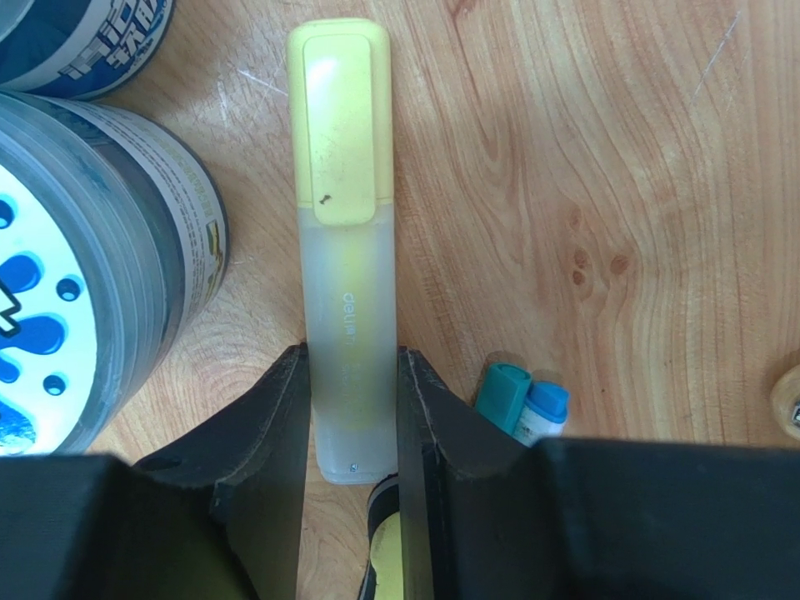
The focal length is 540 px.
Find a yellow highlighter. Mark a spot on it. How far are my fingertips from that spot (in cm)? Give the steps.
Where the fingertips would meet: at (348, 360), depth ≈ 14.9 cm
Yellow highlighter: at (341, 47), depth ≈ 11.4 cm
Forward = object depth - fingertip depth = 11.4 - 14.9 = -3.5 cm
Right of the fingertips ≈ -0.1 cm
Down from the fingertips ≈ -7.1 cm
Total distance = √(forward² + right² + down²) = √((-3.5)² + (-0.1)² + (-7.1)²) = 7.9 cm
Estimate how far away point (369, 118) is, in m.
0.119
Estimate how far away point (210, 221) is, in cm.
12.4
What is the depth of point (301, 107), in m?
0.118
